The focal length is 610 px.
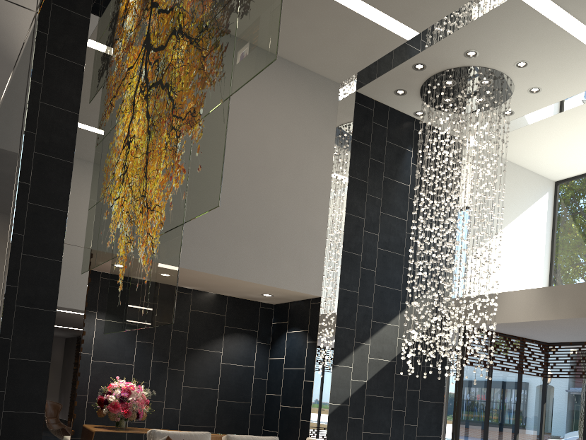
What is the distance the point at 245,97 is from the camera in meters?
8.59

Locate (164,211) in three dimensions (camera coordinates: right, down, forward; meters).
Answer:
(-0.78, -0.04, 3.82)

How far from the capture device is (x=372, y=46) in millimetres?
8592

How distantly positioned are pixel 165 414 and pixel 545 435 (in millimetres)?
7036

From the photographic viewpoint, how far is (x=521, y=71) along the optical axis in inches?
346

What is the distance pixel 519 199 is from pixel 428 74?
3.67 m

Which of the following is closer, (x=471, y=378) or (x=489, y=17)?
(x=489, y=17)

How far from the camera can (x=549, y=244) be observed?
11.8 metres

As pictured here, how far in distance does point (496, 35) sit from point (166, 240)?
234 inches

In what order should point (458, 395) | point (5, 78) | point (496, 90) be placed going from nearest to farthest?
point (5, 78), point (496, 90), point (458, 395)

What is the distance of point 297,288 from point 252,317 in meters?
1.33

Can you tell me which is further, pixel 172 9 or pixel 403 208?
pixel 403 208

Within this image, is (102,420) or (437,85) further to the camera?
(437,85)

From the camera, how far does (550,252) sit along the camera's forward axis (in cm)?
1176

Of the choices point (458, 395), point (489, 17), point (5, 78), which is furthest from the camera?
point (458, 395)

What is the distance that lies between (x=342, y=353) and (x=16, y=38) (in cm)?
672

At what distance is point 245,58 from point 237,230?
499 cm

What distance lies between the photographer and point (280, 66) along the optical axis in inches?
354

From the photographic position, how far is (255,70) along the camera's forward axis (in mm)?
3102

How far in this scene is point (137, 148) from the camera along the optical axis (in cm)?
455

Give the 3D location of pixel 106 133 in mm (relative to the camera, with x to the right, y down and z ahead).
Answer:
(-1558, -694, 5418)

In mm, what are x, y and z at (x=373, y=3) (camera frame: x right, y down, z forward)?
(935, -2426, 7788)

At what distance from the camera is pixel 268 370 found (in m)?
9.36
